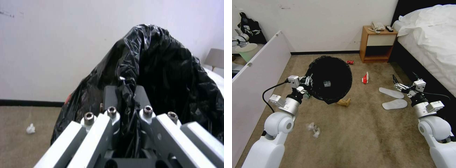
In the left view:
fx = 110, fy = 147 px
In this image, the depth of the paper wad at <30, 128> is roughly 88.7 cm.
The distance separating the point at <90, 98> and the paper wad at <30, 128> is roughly 99.6 cm.
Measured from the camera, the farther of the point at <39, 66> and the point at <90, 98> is the point at <39, 66>.
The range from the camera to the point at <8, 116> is 100.3 cm.
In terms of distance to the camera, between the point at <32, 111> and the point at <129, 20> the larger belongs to the point at <129, 20>.
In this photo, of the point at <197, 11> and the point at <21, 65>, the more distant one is the point at <197, 11>.
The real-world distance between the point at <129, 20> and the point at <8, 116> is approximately 150.0 cm.
